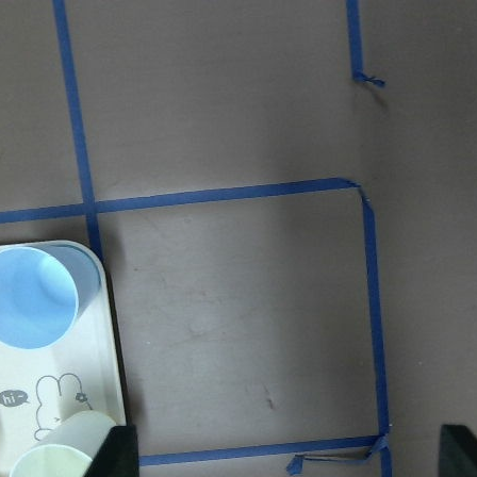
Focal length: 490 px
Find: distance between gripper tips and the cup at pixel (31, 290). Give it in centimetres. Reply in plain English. I estimate 33.2 cm.
